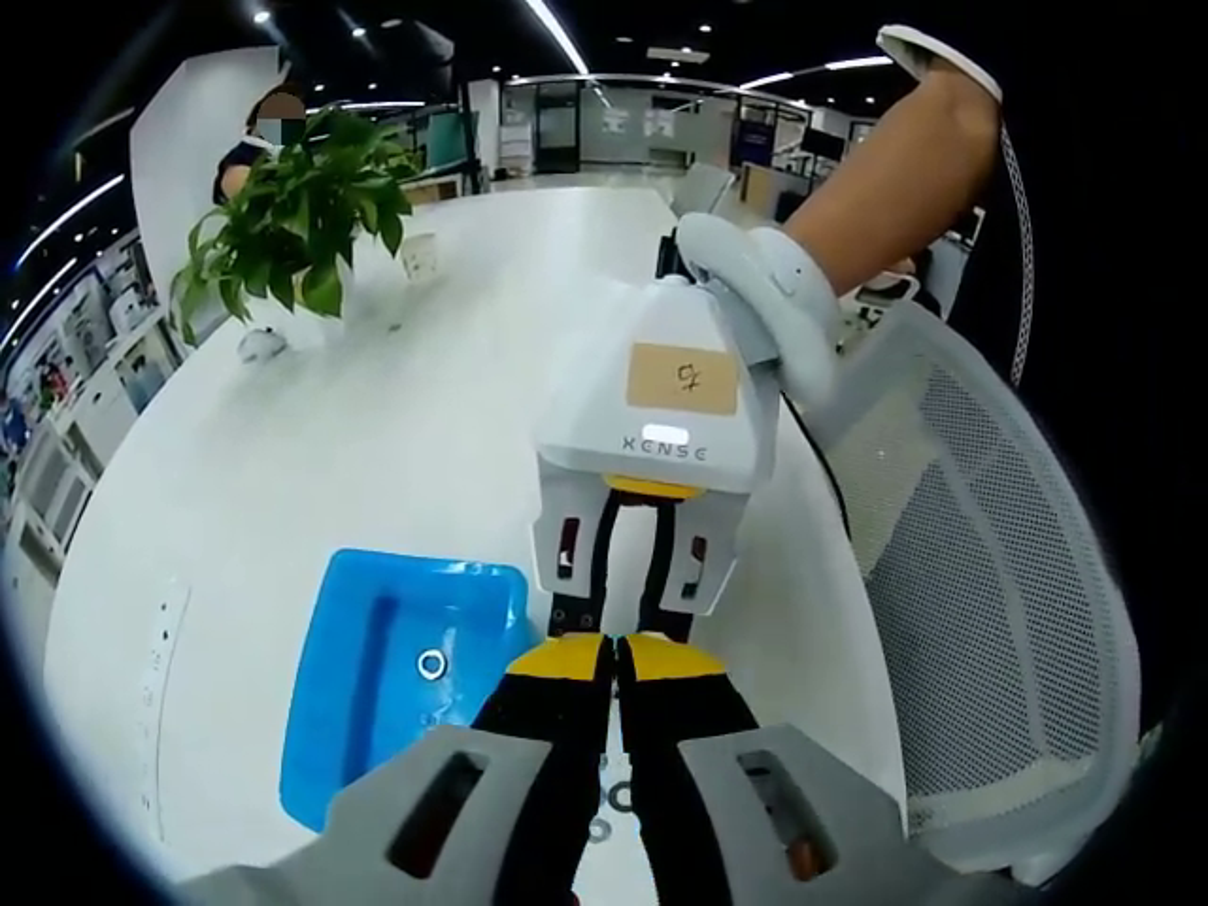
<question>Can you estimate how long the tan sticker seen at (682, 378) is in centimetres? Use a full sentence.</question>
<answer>Judging from the image, the tan sticker seen at (682, 378) is about 2.5 cm long.</answer>
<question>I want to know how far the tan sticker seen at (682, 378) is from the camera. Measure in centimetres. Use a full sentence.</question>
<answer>The tan sticker seen at (682, 378) appears at a camera distance of 8.8 cm.</answer>
